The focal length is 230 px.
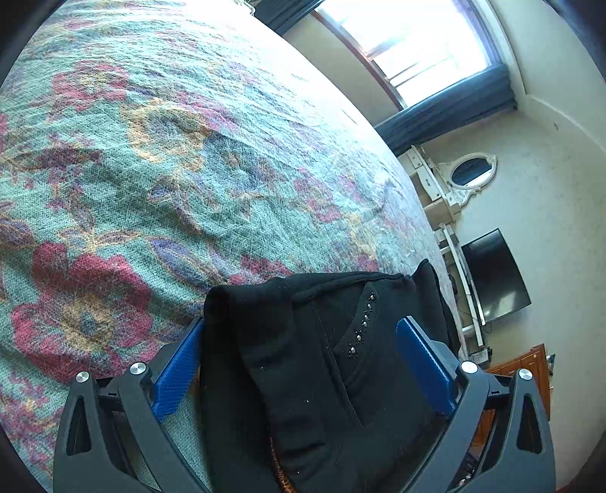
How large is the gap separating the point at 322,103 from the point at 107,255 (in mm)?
628

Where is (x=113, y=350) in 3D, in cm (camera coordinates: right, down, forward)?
(-7.5, 3.9, 6.3)

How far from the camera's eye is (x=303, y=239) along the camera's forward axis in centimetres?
18.9

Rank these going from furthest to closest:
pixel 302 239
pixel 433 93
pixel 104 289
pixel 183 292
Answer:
pixel 433 93
pixel 302 239
pixel 183 292
pixel 104 289

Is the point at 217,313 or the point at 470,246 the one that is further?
the point at 470,246

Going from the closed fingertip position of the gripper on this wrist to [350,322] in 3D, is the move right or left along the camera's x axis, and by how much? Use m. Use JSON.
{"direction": "right", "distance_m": 0.040}

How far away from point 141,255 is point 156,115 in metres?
0.114

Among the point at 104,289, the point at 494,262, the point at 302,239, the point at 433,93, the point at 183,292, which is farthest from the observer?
the point at 433,93

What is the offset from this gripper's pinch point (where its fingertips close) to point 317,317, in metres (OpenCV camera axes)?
(0.011, 0.010, 0.025)

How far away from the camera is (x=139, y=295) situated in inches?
3.21

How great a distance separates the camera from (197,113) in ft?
0.521

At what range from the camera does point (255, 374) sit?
0.338 feet

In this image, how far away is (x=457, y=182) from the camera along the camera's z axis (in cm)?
263.3

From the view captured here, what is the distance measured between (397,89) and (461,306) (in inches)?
114.33

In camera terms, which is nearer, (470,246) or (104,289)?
(104,289)

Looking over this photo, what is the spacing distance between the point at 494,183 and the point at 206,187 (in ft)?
11.113

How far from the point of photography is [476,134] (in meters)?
2.513

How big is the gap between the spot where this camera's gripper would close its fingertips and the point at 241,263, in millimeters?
45

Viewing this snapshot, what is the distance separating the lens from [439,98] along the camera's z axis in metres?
2.258

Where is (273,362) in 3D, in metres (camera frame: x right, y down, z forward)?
(-0.015, 0.058, 0.113)

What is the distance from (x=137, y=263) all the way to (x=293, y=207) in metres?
0.139

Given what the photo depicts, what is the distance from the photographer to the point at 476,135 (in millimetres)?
2526

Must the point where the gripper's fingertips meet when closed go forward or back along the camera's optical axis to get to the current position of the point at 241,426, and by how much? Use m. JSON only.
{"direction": "back", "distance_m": 0.042}

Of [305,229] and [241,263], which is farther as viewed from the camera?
[305,229]

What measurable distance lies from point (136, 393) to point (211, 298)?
6.2cm

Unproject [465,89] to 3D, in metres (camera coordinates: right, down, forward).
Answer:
(2.299, -2.301, 2.015)

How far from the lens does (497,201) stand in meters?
2.072
